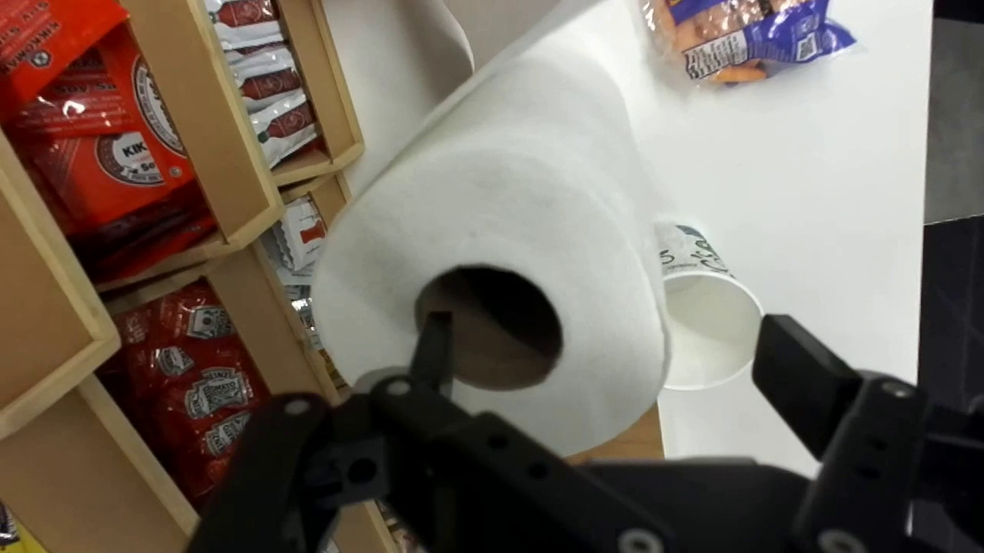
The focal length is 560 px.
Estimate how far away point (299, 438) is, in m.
0.10
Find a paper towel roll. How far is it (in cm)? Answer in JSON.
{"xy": [507, 200], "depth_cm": 14.3}
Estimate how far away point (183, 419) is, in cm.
34.0
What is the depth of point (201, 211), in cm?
30.3
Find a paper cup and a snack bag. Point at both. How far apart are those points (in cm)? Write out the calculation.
Paper cup: at (712, 306), depth ≈ 39.6 cm
Snack bag: at (736, 37), depth ≈ 33.2 cm
Gap across the image ≈ 16.2 cm
Depth gap = 39.6 − 33.2 = 6.4 cm
Straight-line distance = √(gap across the image² + depth gap²) = √(16.2² + 6.4²) = 17.4 cm
